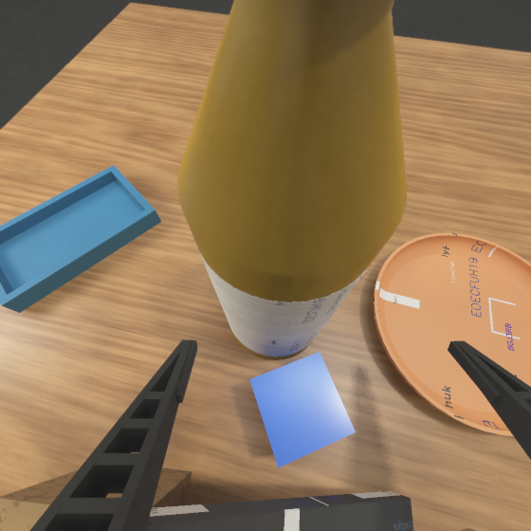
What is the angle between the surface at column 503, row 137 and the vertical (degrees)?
Roughly 90°
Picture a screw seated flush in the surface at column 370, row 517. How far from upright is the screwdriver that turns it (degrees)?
Roughly 33°
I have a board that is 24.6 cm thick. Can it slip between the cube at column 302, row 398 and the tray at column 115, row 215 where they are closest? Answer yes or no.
No
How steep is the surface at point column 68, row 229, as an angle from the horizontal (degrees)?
Roughly 0°
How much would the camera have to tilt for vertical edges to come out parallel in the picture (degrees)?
Roughly 63°
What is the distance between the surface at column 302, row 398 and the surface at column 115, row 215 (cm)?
Roughly 20.3 cm
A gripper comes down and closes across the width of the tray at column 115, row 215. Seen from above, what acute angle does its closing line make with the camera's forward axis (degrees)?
Roughly 43°
